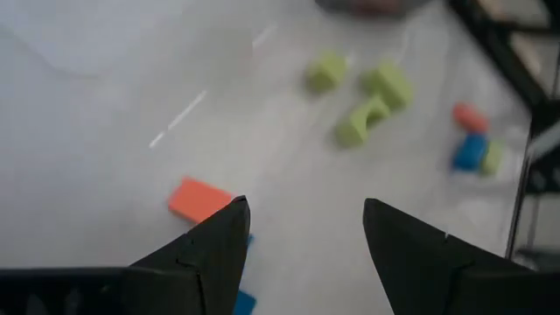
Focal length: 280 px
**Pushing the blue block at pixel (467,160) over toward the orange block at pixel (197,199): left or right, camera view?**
left

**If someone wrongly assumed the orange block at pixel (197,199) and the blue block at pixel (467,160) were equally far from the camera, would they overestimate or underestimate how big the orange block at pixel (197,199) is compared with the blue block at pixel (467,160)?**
overestimate

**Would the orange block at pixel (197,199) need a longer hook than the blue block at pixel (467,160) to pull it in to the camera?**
no

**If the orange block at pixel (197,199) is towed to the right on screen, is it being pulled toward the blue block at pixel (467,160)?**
yes

